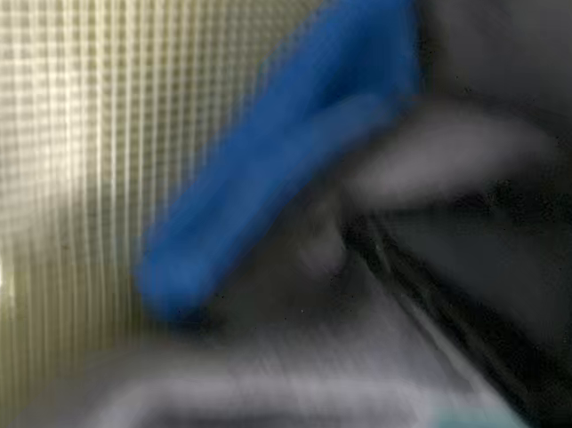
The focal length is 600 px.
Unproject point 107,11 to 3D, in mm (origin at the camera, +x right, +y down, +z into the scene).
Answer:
(-36, -38, 112)

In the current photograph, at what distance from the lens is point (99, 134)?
0.120 metres

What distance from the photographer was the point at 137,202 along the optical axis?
13.3cm

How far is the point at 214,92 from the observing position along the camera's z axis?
0.450ft

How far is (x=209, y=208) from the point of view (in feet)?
0.449

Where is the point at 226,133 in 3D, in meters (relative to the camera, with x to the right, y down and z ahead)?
(-0.015, -0.019, 0.143)

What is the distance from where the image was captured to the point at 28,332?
125mm

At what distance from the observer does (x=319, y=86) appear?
137mm

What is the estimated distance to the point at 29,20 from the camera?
0.335 ft

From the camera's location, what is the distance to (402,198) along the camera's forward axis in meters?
0.135

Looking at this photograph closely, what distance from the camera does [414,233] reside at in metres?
0.138
